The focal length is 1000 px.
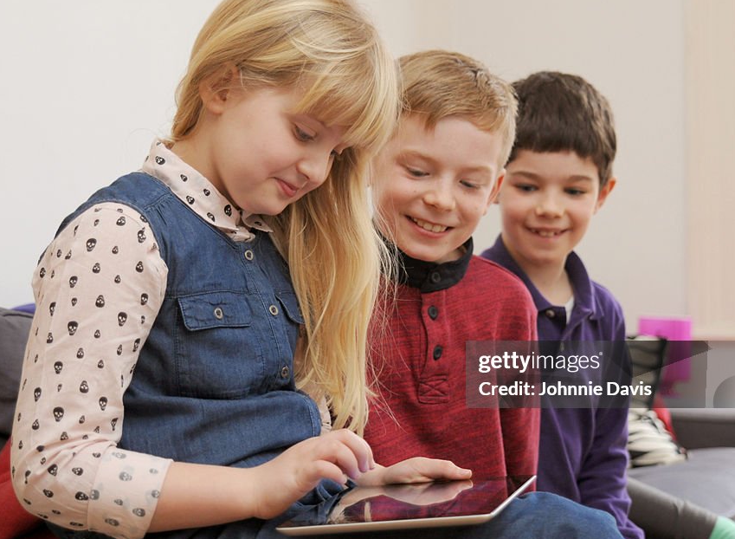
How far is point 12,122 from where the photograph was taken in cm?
176

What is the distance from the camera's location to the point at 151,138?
7.37 feet

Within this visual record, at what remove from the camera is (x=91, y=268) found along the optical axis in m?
0.90

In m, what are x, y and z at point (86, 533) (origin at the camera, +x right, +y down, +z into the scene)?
(-0.28, 0.26, 0.99)

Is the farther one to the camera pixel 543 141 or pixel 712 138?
pixel 712 138

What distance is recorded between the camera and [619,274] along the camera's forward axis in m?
3.79

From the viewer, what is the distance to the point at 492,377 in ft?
4.62

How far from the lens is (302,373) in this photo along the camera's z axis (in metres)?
1.18

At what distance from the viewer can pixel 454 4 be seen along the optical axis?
13.3 ft

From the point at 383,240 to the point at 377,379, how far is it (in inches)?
7.7

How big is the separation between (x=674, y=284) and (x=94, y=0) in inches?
99.2

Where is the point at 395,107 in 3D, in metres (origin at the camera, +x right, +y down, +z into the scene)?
(0.03, -0.18, 1.12)

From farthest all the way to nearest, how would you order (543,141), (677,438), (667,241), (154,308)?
1. (667,241)
2. (677,438)
3. (543,141)
4. (154,308)

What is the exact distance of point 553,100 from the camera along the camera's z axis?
1.74 metres

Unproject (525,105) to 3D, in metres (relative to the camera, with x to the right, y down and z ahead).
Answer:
(0.28, -0.29, 1.77)

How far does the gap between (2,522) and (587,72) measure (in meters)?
3.07

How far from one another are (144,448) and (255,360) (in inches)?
5.7

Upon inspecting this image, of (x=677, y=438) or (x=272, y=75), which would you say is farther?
(x=677, y=438)

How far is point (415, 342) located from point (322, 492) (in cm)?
39

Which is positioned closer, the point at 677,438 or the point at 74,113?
the point at 74,113

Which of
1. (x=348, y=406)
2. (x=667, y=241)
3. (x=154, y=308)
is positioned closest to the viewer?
(x=154, y=308)

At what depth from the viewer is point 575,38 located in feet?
12.7

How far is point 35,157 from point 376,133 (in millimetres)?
958
